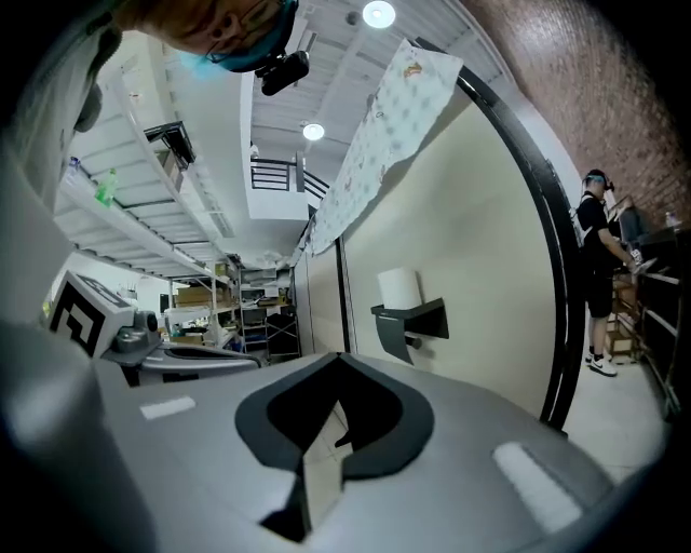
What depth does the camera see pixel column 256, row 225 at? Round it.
It's roughly 2.7 m from the lens.
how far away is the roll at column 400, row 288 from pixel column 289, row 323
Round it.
They're about 2.4 m apart.
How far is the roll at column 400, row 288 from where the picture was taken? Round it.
About 0.4 m.
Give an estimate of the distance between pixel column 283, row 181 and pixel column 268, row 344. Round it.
Approximately 3.0 m.
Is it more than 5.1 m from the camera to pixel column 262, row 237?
No.
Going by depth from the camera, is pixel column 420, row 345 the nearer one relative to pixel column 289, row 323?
Yes.
